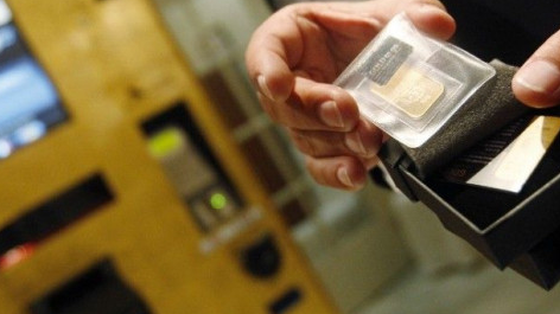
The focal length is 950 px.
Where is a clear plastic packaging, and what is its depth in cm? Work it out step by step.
Position in the image: (412, 81)
Endpoints: (333, 82), (494, 75)
Apparent span = √((494 - 333)² + (82 - 75)²) = 161 px
Actual span ≈ 7.3 cm
Distance = focal length · actual span / apparent span = 950 · 7.3 / 161 = 43.1 cm
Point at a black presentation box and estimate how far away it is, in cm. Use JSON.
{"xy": [541, 199], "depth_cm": 35.4}
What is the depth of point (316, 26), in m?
0.496
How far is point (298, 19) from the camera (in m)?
0.491
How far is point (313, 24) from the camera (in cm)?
49.5
